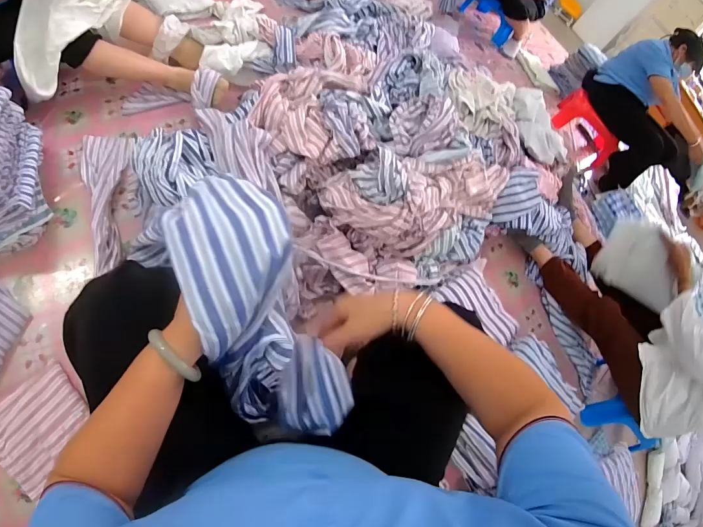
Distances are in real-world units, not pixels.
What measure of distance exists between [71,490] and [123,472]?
61mm

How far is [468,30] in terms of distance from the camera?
1.880m

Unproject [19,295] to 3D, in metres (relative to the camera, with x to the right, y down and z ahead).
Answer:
(-0.743, 0.081, 0.661)

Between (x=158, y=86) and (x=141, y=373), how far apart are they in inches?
36.79

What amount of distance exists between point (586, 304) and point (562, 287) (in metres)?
0.098

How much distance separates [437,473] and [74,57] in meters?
1.240

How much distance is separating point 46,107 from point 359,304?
1099 millimetres

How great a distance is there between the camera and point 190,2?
1099 millimetres

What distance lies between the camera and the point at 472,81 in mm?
1151

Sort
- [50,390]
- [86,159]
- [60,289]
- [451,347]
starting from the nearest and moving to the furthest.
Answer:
[451,347] → [50,390] → [60,289] → [86,159]

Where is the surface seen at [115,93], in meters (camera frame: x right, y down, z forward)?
(-0.689, -0.515, 0.953)

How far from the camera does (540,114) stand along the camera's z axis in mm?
1254

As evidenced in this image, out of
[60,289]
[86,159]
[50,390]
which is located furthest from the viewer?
[86,159]

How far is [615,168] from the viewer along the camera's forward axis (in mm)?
1826

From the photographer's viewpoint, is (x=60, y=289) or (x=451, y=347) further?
(x=60, y=289)

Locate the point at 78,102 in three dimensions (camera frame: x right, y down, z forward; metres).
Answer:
(-0.780, -0.475, 0.884)

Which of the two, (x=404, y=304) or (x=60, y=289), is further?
(x=60, y=289)

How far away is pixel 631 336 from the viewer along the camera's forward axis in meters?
0.949

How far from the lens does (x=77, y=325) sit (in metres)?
0.373

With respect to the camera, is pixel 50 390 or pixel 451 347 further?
pixel 50 390

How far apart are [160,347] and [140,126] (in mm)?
869

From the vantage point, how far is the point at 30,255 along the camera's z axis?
70.7 centimetres

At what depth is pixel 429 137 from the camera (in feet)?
3.157
